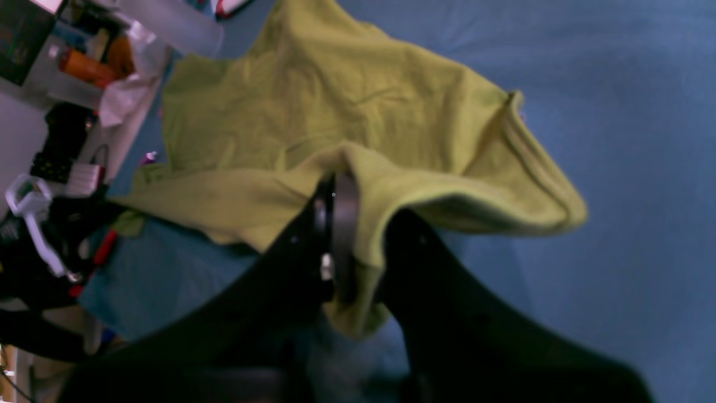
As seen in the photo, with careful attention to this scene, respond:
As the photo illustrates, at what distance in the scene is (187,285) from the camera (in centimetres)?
37.7

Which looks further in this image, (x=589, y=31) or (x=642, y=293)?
(x=589, y=31)

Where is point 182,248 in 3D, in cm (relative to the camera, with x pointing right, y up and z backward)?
(-23.3, -6.2, -40.4)

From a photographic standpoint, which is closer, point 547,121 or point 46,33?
point 547,121

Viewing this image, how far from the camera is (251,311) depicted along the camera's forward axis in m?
0.058

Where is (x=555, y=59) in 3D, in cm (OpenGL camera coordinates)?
(13.0, 9.5, -20.3)

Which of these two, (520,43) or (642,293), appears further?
(520,43)

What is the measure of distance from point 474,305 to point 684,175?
0.174 meters

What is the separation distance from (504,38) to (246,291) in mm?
251

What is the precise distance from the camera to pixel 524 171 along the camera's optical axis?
0.168 metres

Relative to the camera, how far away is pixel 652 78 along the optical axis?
17.1 centimetres

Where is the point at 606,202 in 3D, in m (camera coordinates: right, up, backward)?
(0.137, 0.000, -0.169)

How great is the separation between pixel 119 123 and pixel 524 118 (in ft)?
2.959

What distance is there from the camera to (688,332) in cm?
13.9

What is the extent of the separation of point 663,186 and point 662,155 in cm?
1.7

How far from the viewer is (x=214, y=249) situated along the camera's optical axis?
362 millimetres

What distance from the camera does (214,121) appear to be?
1.359 ft

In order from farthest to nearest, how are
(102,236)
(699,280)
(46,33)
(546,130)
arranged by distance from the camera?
(46,33) → (102,236) → (546,130) → (699,280)

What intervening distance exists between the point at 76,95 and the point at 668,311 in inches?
53.63

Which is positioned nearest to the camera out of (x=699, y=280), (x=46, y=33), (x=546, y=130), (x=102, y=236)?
(x=699, y=280)

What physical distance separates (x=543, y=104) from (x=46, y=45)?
1.316 metres

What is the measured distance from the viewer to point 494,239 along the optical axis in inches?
7.66

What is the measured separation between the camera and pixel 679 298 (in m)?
0.143
